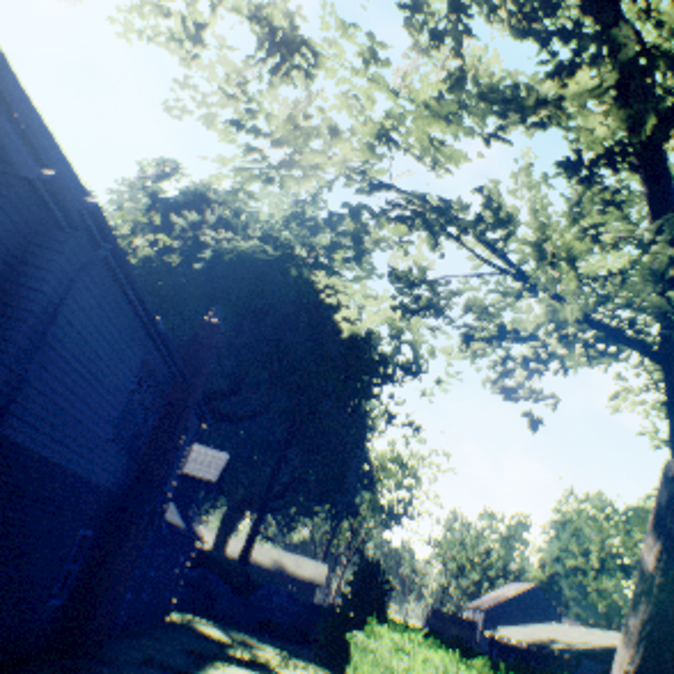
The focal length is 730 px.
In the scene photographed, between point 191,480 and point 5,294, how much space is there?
21.0 m

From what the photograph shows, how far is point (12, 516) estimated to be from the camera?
519 inches

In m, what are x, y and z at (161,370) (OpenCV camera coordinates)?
(-4.34, 0.73, 19.18)

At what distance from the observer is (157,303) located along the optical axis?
59.4 m

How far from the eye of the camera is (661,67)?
25.5 feet

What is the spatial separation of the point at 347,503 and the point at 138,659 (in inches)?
2349

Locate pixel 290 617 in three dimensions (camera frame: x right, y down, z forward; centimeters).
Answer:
(-253, 1631, 4576)

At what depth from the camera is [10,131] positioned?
10.2 metres

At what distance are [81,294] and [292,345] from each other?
1785 inches

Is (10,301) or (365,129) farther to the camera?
(10,301)

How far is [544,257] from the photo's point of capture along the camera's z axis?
21.2 ft

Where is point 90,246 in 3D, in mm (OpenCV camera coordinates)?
(-3991, -1553, 12356)

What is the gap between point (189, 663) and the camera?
74.4ft

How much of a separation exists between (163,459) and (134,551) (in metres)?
2.41

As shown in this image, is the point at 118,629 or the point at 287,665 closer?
the point at 118,629

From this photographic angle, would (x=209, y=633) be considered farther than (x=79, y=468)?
Yes

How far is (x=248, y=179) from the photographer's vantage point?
22.4 ft

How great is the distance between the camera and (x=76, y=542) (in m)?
17.1

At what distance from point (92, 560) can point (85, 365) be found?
22.8ft

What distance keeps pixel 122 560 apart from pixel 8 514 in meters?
6.78

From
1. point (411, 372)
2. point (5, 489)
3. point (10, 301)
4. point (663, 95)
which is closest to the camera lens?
point (663, 95)

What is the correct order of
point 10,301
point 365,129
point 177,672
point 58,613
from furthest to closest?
point 177,672, point 58,613, point 10,301, point 365,129

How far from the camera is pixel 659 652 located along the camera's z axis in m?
6.14
